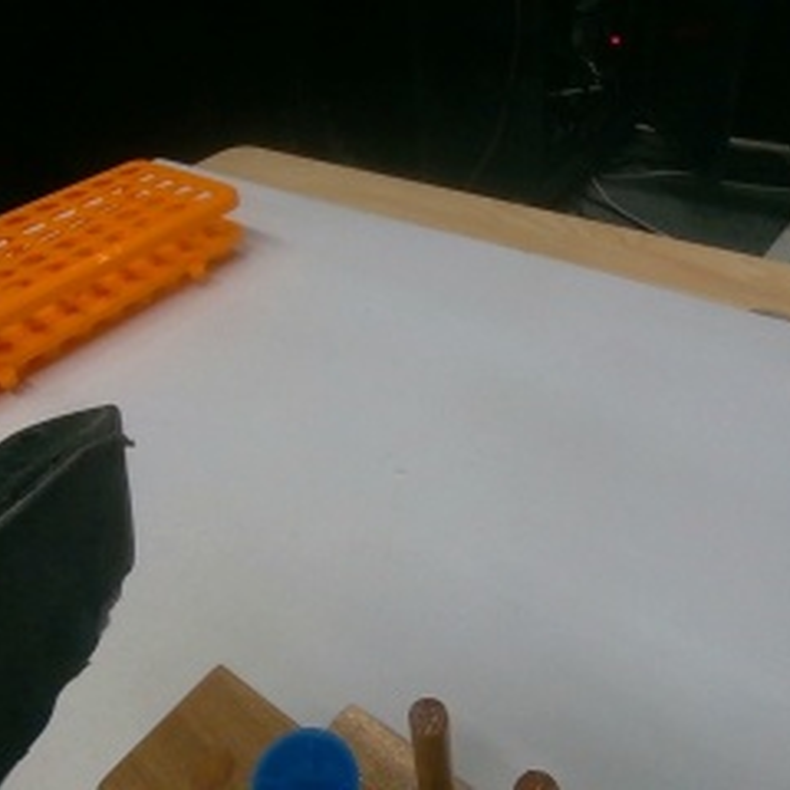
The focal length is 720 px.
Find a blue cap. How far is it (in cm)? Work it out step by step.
Pixel: (304, 755)
Edge pixels: (261, 758), (353, 758)
Apparent size = 353 - 261 = 92 px
True size: about 1.4 cm
Depth = focal length * true size / apparent size = 720 * 1.4 / 92 = 11.0 cm
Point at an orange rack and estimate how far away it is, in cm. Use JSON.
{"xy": [27, 281], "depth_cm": 40.8}
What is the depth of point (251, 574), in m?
0.291
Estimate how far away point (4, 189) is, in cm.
106.1
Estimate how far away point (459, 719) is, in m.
0.237
